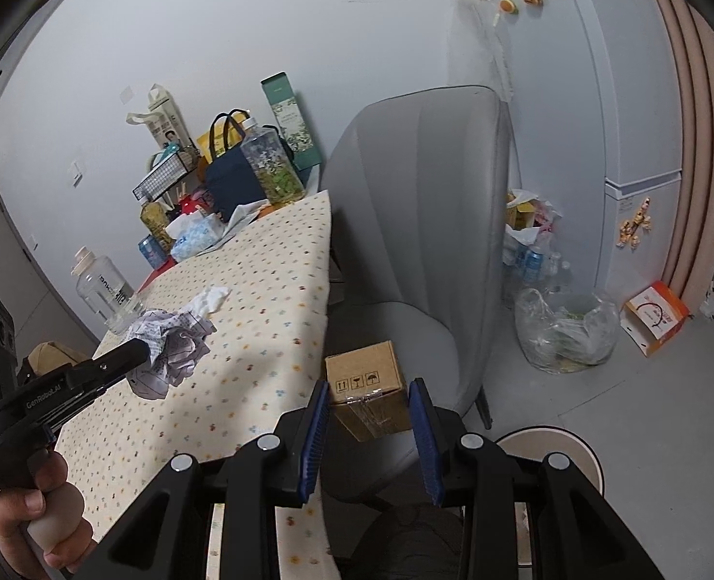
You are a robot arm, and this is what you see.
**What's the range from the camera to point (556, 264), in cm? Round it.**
87 centimeters.

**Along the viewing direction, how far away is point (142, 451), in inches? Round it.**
9 inches.

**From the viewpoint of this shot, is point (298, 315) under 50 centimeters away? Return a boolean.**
True

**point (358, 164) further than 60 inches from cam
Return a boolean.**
False

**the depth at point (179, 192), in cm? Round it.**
87 centimeters.

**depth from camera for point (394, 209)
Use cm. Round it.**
58 centimeters.

